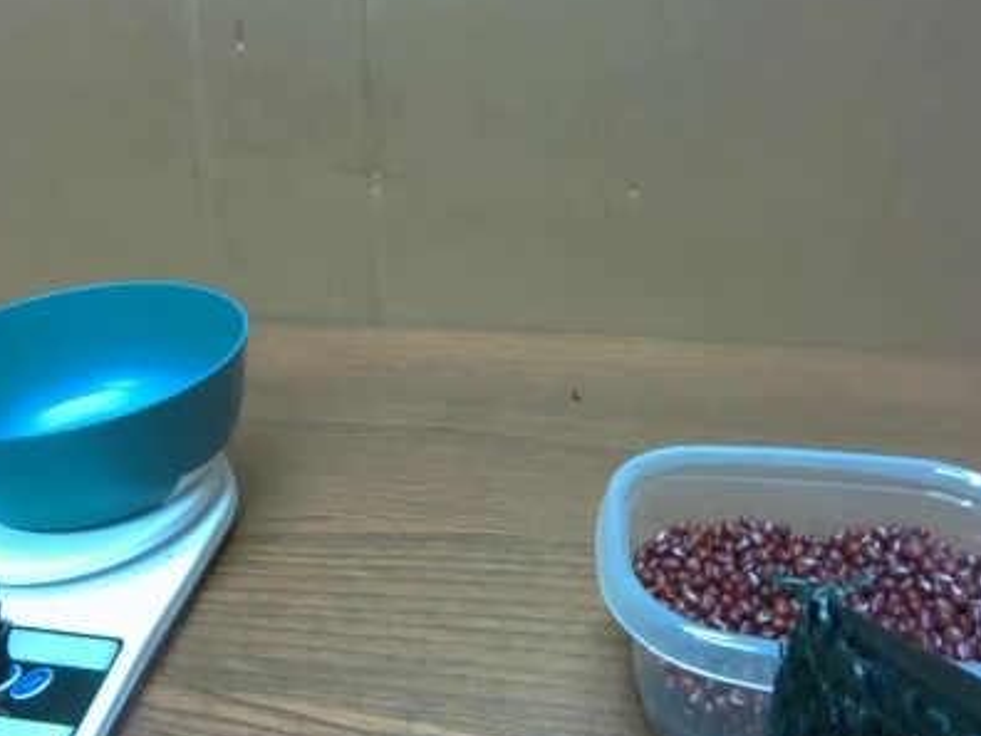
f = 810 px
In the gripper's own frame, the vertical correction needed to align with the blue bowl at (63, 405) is 0.147m down.
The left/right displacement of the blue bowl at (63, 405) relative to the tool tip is 0.191m left.
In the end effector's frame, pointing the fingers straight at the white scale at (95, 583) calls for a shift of 0.134m left and 0.170m down.
